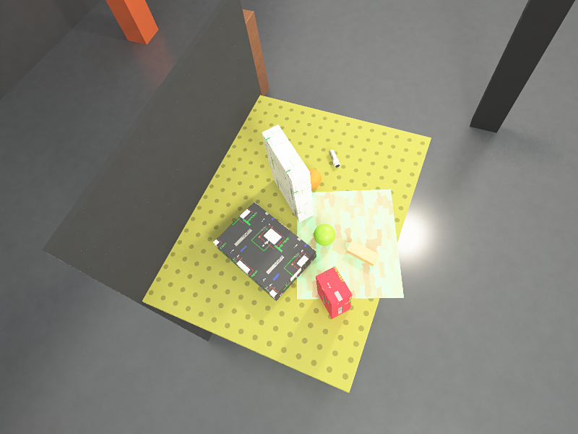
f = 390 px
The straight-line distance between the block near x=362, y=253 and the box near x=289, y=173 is 0.36m.
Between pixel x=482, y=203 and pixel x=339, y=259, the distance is 1.28m.
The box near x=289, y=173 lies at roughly 1.10m from the camera.
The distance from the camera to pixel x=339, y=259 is 1.26m.
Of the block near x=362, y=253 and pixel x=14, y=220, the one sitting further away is pixel x=14, y=220.
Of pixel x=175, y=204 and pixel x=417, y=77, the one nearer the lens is pixel x=175, y=204.
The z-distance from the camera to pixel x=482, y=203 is 2.14m.
